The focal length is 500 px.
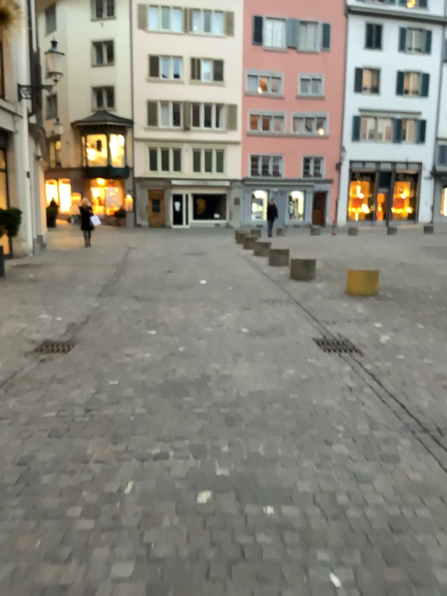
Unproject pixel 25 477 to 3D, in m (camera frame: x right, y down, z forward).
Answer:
(-1.00, 0.95, 2.55)

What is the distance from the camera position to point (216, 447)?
289 cm

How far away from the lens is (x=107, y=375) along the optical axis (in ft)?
13.6

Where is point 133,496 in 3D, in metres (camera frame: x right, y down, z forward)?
(-0.42, 0.97, 2.37)

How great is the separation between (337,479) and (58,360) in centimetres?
289

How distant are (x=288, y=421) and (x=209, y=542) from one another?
135cm

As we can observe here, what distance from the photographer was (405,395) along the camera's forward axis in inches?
152

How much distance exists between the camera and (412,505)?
93.6 inches

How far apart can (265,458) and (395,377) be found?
1.98 m

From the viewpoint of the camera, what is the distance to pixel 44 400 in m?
3.60

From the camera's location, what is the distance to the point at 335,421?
333cm

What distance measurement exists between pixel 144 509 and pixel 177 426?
0.92 metres

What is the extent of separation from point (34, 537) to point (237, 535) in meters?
0.84

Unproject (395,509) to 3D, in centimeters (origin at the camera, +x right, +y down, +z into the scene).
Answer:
(81, 102, 233)

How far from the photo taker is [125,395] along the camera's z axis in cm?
367

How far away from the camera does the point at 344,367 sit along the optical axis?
4.53m

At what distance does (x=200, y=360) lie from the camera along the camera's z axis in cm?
456
